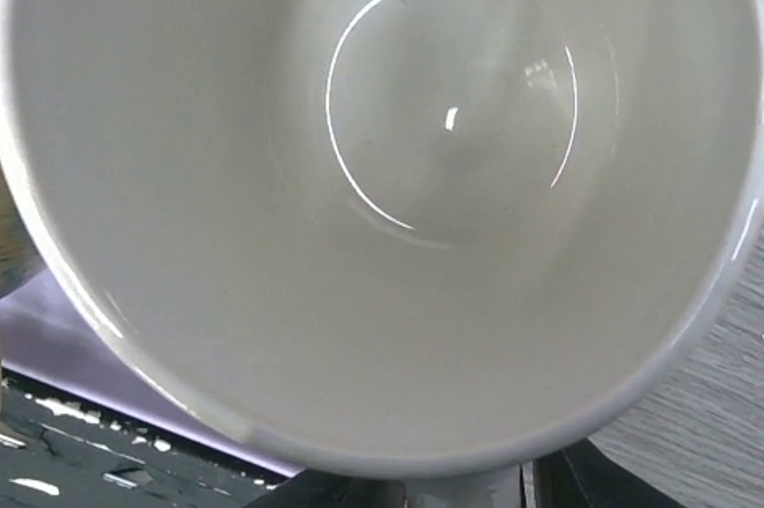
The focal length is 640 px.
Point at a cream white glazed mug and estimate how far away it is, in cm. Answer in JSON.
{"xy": [401, 207], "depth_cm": 13.9}
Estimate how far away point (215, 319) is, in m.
0.086
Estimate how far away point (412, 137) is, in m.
0.136
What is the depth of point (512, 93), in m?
0.134
